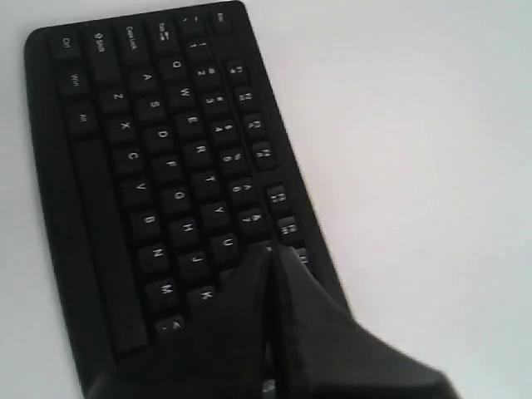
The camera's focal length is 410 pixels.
How far in the gripper's pointing direction does the keyboard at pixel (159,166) lie beyond the fingertips? Tell me briefly.
=> Looks like 4.8 inches.
Left or right of the claw is the keyboard? Tell me briefly.
=> left
